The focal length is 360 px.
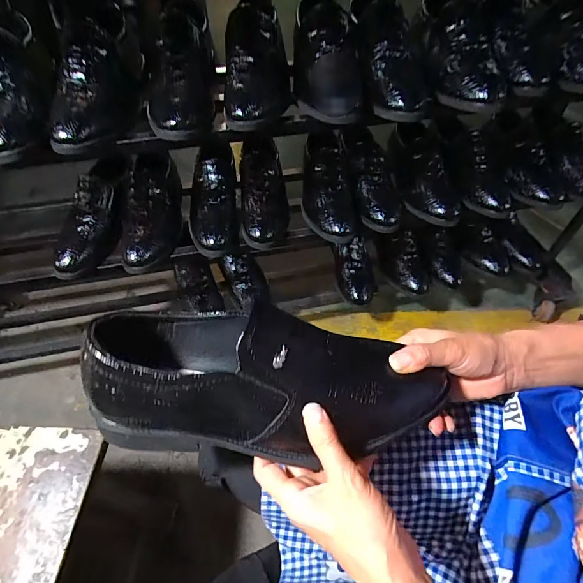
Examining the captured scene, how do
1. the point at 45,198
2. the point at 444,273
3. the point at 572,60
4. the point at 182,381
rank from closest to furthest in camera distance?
the point at 182,381 → the point at 572,60 → the point at 444,273 → the point at 45,198

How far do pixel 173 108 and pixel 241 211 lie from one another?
0.735 ft

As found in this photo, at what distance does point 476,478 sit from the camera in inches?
12.76

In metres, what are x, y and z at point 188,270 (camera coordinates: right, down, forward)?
(-0.231, -0.047, 0.801)

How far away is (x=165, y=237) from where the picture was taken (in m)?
0.635

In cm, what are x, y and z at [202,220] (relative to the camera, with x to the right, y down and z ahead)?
(-15.7, -12.5, 62.9)

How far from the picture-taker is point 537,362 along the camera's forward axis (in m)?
0.308

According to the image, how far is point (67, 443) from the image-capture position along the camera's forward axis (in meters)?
0.415

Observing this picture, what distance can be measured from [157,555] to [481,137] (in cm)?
98.9

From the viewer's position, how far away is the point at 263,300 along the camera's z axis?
0.822m

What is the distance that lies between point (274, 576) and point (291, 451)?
0.211 meters

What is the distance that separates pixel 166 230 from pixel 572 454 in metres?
0.620

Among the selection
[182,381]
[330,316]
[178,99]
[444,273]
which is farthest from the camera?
[330,316]

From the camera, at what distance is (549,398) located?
1.057ft

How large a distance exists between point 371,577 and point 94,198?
642 millimetres

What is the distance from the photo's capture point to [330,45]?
48.5 cm

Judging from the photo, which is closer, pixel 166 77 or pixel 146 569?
pixel 166 77

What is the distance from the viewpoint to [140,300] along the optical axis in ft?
2.866

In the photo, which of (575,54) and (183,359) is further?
(575,54)

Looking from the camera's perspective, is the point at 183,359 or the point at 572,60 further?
the point at 572,60

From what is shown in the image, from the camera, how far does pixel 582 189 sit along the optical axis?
2.321 feet

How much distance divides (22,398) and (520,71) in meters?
1.158

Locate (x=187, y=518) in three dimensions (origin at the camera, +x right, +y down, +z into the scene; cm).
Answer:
(-20.6, 45.1, 70.9)
